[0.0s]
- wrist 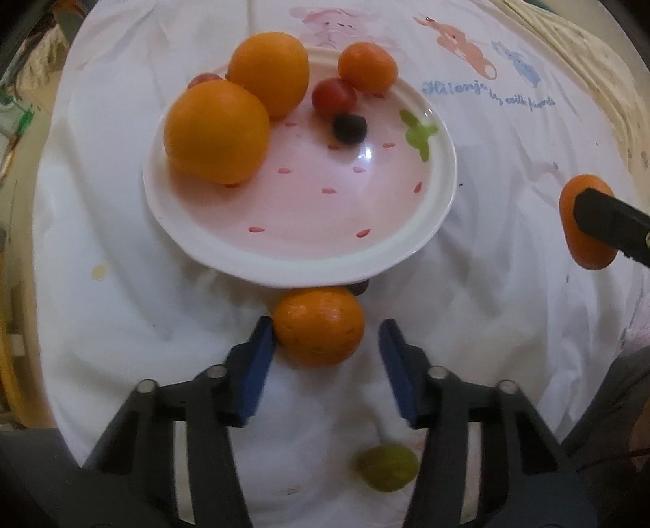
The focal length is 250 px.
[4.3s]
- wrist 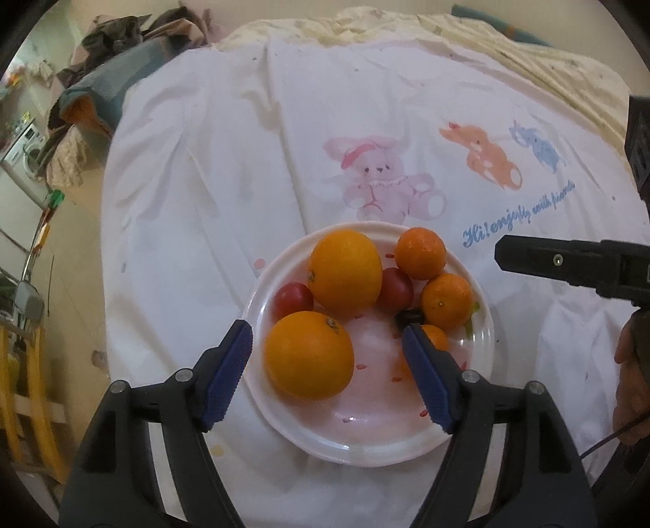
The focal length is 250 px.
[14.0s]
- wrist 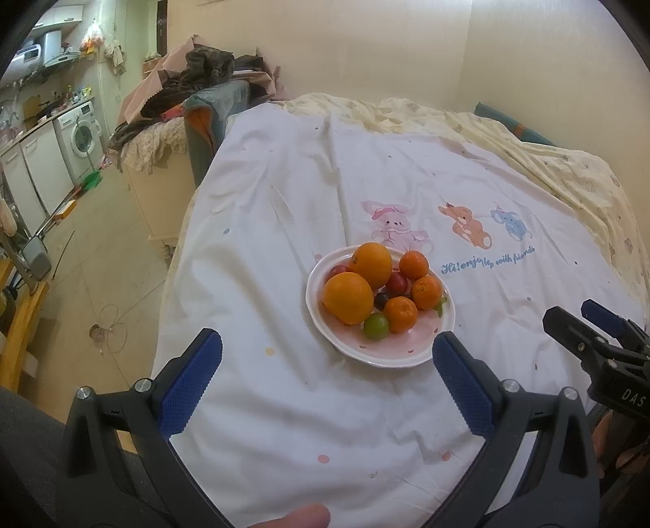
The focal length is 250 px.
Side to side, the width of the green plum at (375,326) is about 3.2cm.
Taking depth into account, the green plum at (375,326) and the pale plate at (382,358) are 4.0cm apart.
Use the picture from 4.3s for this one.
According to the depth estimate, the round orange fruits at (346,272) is 16.8cm from the camera.
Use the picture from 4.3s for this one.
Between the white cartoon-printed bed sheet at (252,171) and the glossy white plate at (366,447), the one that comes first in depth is the glossy white plate.
